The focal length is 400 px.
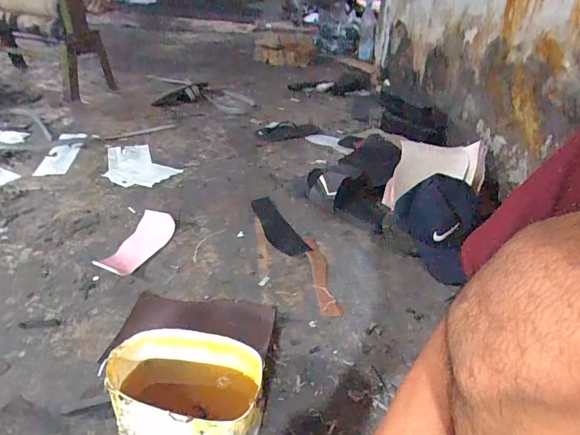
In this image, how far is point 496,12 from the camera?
1.15 m

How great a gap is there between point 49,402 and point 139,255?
0.34 meters

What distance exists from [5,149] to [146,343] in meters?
0.98

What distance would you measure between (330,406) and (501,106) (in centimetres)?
95.0

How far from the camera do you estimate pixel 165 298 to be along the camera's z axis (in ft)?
2.58

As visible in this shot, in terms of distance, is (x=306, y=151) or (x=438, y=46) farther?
(x=438, y=46)

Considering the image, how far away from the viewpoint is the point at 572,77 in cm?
80.1

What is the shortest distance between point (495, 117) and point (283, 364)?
943 millimetres

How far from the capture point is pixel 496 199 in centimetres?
96.2

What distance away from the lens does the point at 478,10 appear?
4.441 feet

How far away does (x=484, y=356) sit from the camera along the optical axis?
206mm

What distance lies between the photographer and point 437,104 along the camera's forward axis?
63.96 inches

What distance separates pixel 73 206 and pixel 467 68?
1.32 metres

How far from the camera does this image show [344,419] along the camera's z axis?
60.7 centimetres

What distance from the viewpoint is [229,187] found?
3.796 ft

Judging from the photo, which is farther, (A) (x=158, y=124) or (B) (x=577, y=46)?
(A) (x=158, y=124)

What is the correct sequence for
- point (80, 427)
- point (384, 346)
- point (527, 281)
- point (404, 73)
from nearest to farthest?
point (527, 281) → point (80, 427) → point (384, 346) → point (404, 73)

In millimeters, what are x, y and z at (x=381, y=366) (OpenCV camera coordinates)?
(157, 255, 686)

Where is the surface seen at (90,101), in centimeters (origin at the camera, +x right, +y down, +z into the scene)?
(-77.8, -45.1, 155.9)

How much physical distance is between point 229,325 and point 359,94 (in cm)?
147.0

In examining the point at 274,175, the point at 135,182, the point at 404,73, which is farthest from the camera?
the point at 404,73

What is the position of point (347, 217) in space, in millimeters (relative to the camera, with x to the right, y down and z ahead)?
(147, 1, 1026)

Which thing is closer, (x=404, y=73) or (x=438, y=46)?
(x=438, y=46)
